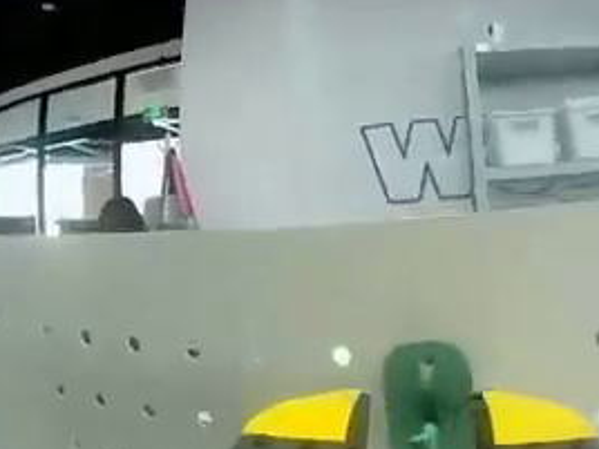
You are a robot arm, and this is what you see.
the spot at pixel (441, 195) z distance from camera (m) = 2.51
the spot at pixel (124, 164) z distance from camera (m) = 3.88
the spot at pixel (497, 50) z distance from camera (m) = 1.82
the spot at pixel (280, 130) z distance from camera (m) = 2.66
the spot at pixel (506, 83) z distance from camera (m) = 2.29
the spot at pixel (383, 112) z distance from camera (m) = 2.60
